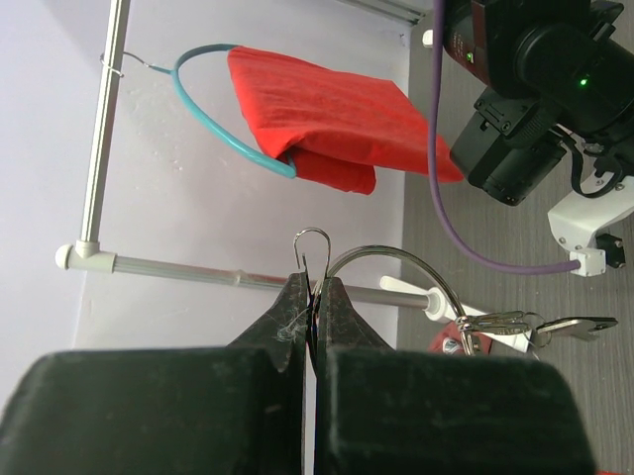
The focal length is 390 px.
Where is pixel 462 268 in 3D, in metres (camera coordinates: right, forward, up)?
(0.237, 0.633, -0.048)

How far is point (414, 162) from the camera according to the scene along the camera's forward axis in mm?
445

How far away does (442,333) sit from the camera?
63.0 cm

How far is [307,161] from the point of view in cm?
40.1

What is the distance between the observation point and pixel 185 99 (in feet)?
1.384

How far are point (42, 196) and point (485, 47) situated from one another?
686 millimetres

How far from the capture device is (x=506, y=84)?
0.226m

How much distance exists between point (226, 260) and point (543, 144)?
1.856 feet

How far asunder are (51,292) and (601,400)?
0.769 metres

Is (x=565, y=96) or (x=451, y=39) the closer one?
(x=565, y=96)

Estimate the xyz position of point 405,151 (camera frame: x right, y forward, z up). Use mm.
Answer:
(99, 437, 98)

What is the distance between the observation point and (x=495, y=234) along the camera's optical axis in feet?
1.881

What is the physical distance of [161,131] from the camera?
0.703 meters

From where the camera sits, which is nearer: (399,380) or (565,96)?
(399,380)

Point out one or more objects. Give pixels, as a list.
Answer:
- thin silver keyring (396, 253)

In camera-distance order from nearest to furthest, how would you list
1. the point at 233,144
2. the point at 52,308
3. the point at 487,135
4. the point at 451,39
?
the point at 451,39
the point at 487,135
the point at 233,144
the point at 52,308

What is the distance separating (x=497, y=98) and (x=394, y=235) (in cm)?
57.8

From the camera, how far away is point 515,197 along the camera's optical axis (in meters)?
0.297
